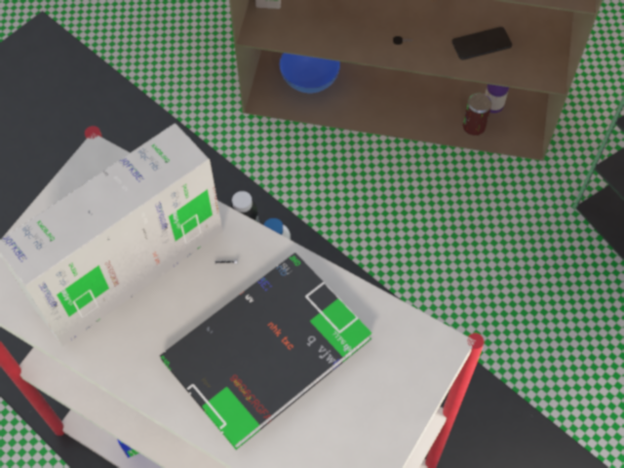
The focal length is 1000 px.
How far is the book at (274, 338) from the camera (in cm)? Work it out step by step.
Real span ≈ 18.1 cm
Edge pixels: (197, 403), (333, 291)
Span in the image = √((333 - 197)² + (403 - 291)²) = 176 px
Distance from the camera = focal length × real span / span in the image = 1000 × 18.1 / 176 = 102.8 cm
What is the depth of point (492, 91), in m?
2.811
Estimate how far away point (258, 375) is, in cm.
100.1
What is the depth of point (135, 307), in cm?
105.4
